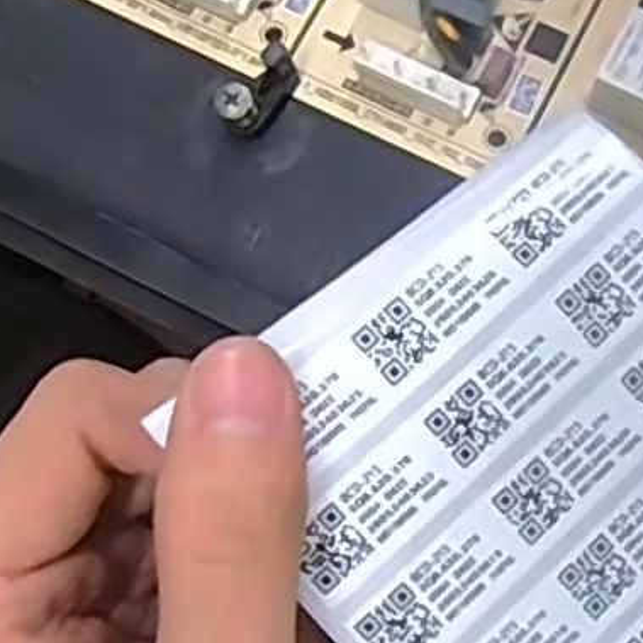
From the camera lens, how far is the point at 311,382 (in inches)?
6.66

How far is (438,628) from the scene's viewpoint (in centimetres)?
17.3

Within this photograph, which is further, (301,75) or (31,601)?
(301,75)

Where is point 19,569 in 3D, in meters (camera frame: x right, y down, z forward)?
(-0.045, 0.037, 0.166)

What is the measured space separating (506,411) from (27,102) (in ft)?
0.434

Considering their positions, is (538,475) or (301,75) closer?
(538,475)

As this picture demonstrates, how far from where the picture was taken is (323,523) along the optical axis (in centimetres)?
17.1

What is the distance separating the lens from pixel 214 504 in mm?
152

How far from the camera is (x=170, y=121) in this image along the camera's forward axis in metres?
0.231

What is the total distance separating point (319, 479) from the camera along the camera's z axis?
6.70 inches

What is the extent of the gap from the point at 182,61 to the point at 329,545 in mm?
118

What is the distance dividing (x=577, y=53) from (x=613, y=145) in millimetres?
52

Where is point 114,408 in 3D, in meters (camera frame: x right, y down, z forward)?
(-0.032, 0.013, 0.170)

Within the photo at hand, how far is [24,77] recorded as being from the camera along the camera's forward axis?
0.783ft

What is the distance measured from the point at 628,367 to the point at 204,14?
12.6cm

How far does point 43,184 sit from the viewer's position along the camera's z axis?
0.755ft

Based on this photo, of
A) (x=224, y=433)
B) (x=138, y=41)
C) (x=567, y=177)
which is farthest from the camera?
(x=138, y=41)

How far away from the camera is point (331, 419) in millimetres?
170

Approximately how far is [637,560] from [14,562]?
10.1 centimetres

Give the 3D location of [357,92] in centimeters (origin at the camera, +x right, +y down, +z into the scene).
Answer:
(0.8, -5.1, 22.6)

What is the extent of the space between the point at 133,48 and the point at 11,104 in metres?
0.029

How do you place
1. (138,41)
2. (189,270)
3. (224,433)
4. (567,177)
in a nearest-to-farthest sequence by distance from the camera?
1. (224,433)
2. (567,177)
3. (189,270)
4. (138,41)

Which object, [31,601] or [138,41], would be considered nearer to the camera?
[31,601]
